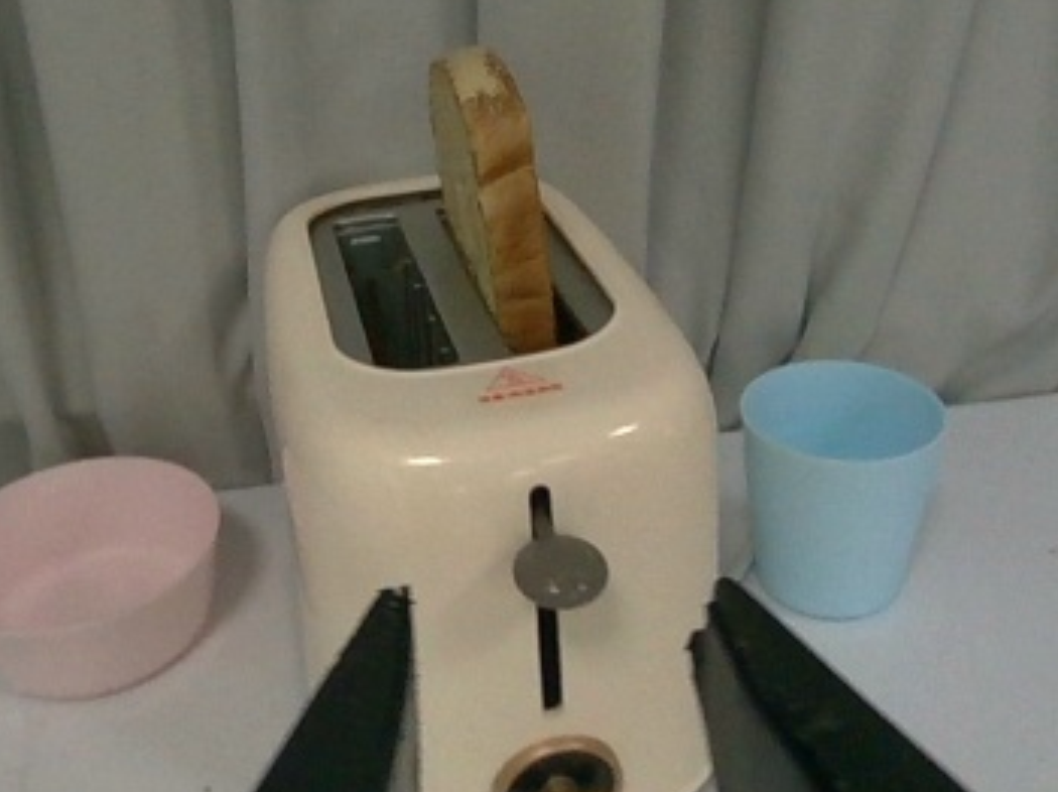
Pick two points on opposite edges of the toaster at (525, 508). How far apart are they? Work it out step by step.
Actual size ≈ 12.4 cm
Edge pixels: (297, 543), (715, 479)
Size in pixels = sqrt((715 - 297)^2 + (543 - 479)^2) = 423 px
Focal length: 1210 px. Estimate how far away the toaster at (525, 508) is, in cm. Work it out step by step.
Depth = focal length * actual size / size in pixels = 1210 * 12.4 / 423 = 35.5 cm
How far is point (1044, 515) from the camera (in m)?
0.533
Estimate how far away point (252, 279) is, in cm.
52.0
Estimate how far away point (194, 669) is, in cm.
48.4
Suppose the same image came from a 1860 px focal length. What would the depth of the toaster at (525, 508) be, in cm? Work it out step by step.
Depth = focal length * actual size / size in pixels = 1860 * 12.4 / 423 = 54.5 cm
